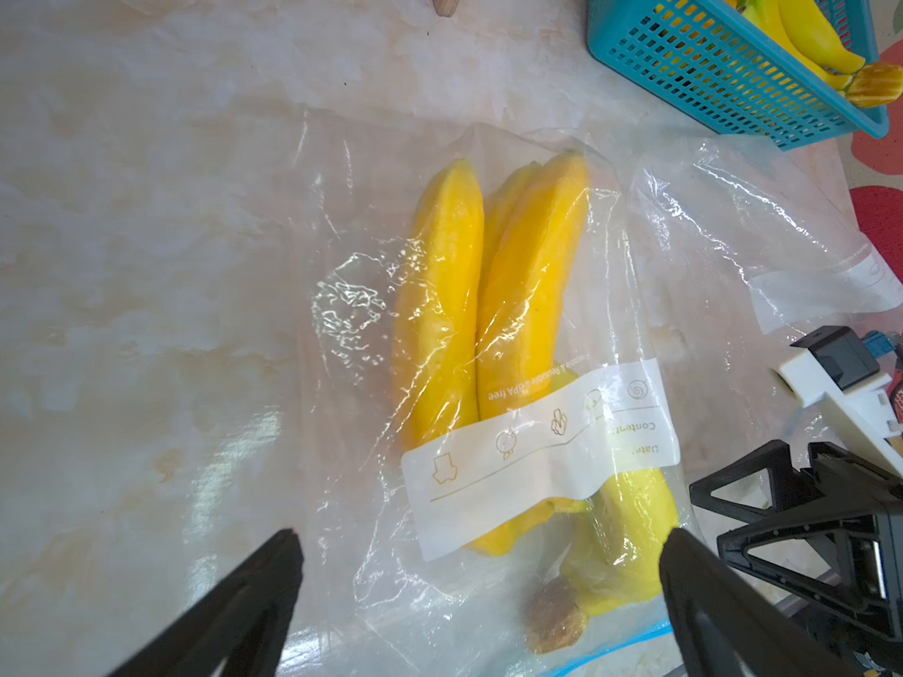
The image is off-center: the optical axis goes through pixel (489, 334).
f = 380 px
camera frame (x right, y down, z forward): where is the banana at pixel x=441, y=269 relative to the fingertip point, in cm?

[-1.9, -7.6, 7.1]

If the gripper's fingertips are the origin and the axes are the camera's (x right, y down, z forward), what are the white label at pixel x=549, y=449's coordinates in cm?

[2.8, -0.3, 6.9]

